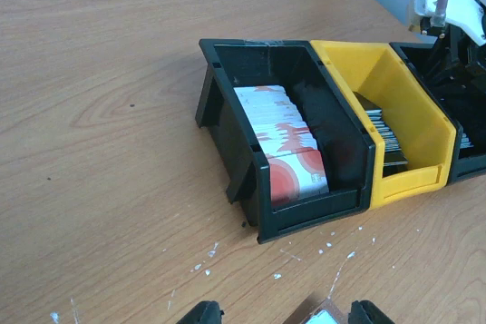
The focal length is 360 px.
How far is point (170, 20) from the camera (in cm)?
43.3
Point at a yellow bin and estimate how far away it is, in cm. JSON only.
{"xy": [369, 70], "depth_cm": 44.4}
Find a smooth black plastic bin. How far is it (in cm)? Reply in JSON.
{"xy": [288, 63], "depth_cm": 37.3}
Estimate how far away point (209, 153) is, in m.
0.348
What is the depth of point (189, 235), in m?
0.296
